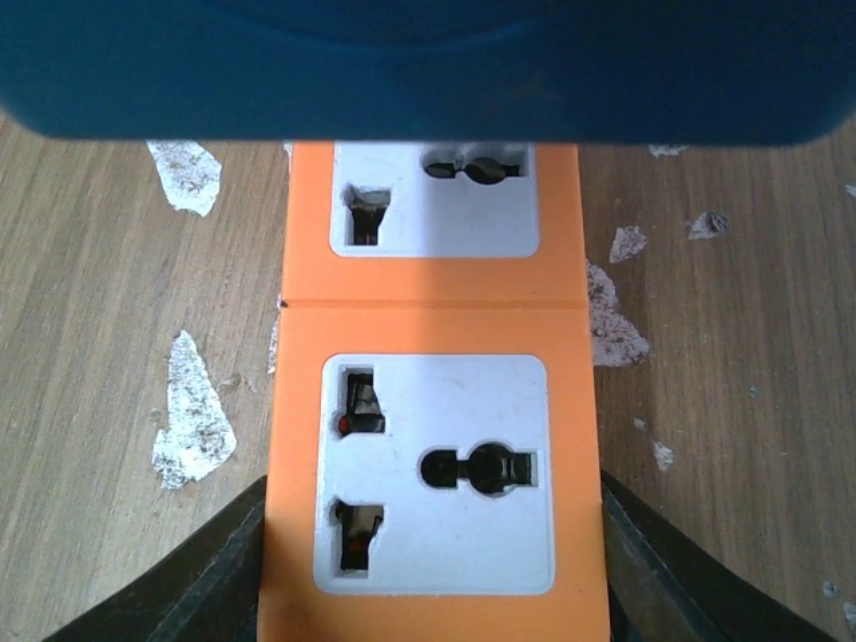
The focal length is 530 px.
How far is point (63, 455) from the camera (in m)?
0.113
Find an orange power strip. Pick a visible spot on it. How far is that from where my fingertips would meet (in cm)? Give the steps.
Where the fingertips would meet: at (432, 503), depth ≈ 9.6 cm
Orange power strip: at (435, 571), depth ≈ 7.4 cm
Ahead = object depth - fingertip depth = 7.4 - 9.6 = -2.2 cm
Right of the fingertips ≈ 0.0 cm
Down from the fingertips ≈ 0.2 cm
Total distance = √(ahead² + right² + down²) = √((-2.2)² + 0.0² + 0.2²) = 2.2 cm
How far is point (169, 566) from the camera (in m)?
0.067
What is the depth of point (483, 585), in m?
0.074
